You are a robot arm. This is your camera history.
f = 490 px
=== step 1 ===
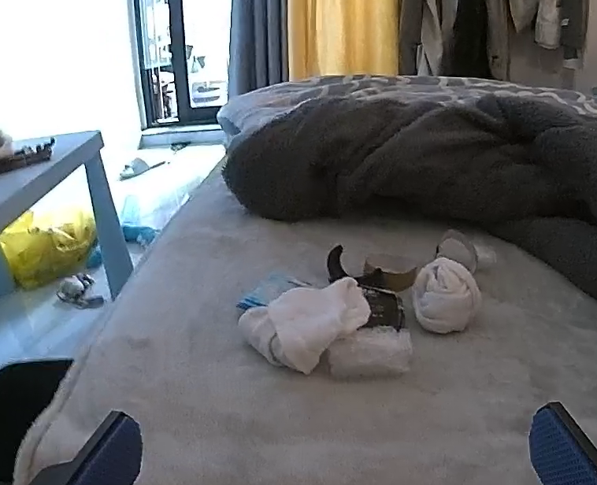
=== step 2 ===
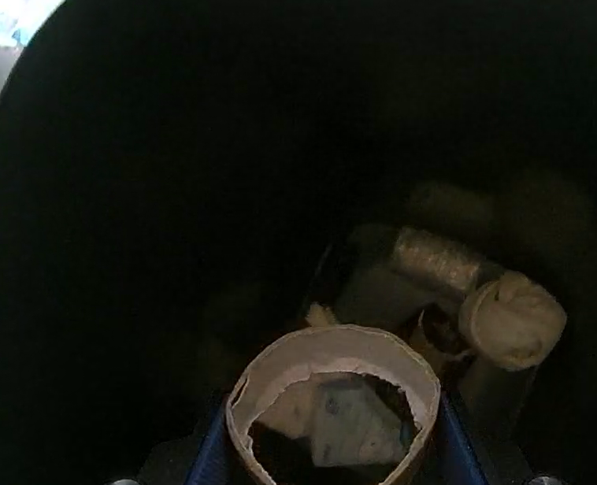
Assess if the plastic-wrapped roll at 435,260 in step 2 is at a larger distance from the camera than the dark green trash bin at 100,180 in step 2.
Yep.
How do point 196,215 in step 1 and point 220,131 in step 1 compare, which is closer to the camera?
Point 196,215 in step 1.
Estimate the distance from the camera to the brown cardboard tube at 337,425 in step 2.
30.6 centimetres.
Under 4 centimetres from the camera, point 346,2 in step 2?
Nope.
